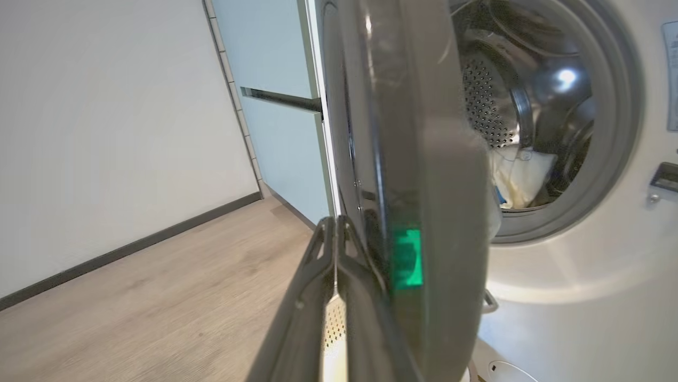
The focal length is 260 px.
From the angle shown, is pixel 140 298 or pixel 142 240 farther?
pixel 142 240

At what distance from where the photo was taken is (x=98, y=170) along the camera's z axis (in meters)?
0.881

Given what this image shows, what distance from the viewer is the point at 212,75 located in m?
0.959

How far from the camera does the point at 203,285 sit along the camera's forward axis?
2.674 feet

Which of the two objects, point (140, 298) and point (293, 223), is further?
point (293, 223)

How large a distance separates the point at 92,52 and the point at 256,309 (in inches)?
35.91

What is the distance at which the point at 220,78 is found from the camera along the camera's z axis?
0.978 m

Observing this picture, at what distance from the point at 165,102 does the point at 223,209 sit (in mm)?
492

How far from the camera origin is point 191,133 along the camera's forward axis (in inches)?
39.49

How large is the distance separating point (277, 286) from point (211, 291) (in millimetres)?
204

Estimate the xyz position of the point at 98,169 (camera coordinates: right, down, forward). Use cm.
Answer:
(-84.3, -7.6, 87.8)

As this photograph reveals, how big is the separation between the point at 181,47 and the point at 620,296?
1.202 m

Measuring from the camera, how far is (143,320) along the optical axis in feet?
2.343

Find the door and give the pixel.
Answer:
(419, 132)

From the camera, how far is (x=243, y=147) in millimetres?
1135

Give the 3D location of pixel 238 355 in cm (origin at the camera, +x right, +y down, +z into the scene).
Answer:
(-23.8, 38.7, 60.5)

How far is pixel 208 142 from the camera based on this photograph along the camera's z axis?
3.444 feet

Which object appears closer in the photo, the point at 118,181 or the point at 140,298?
the point at 140,298
